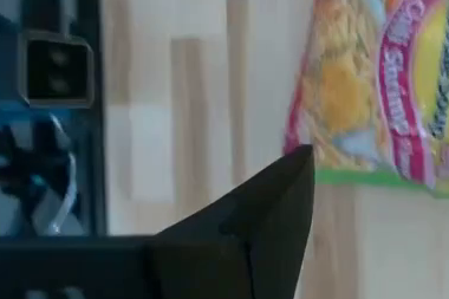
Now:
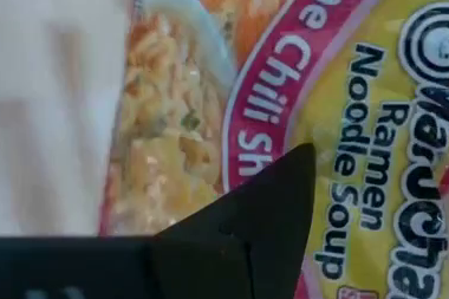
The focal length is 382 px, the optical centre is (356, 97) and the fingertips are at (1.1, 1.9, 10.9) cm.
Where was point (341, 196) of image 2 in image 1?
[445, 90]
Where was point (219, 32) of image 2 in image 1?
out of view
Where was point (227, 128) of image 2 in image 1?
[379, 48]
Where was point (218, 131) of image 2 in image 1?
[373, 51]
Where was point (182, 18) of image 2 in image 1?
out of view
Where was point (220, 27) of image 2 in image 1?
out of view
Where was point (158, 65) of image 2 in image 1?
[340, 17]
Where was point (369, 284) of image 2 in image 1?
out of view
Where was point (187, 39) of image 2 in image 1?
[358, 2]
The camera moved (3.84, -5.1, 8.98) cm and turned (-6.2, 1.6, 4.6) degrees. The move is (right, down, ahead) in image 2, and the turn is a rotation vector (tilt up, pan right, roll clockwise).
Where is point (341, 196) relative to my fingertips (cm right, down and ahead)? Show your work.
Same point in image 1: (445, 90)
Lens distortion: small
Corrected for the turn = (445, 90) rotated by (6.2, -1.6, -4.6) degrees = (432, 42)
Disparity in y = 42 - 196 = -154 px
Pixels from centre = 42 - 97 = -55 px
Depth = (focal length * move down - pixels from centre * move ahead) / disparity = (382 * (-5.1) - (-55) * 8.98) / (-154) = (-1948.2 - (-493.9)) / (-154) = -1454.3 / (-154) = 9.4 cm
Right of the camera = (x - centre x) * depth / focal length = (341 - 356) * 9.4 / 382 = -0.4 cm
Down from the camera = (y - centre y) * depth / focal length = (196 - 97) * 9.4 / 382 = 2.4 cm
From the fingertips = (right, down, depth) - fingertips = (-0.4, 2.4, 9.4) - (1.1, 1.9, 10.9) = (-1.5, 0.5, -1.5) cm
Between the fingers? yes
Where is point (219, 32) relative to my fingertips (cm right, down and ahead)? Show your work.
Same point in image 1: out of view, so can't triangulate
Depth by eye ~ 10.0 cm
Right of the camera = (x - centre x) * depth / focal length = (219 - 356) * 10.0 / 382 = -3.6 cm
Down from the camera = (y - centre y) * depth / focal length = (32 - 97) * 10.0 / 382 = -1.7 cm
From the fingertips = (right, down, depth) - fingertips = (-3.6, -1.7, 10.0) - (1.1, 1.9, 10.9) = (-4.7, -3.6, -0.9) cm
Between the fingers? no
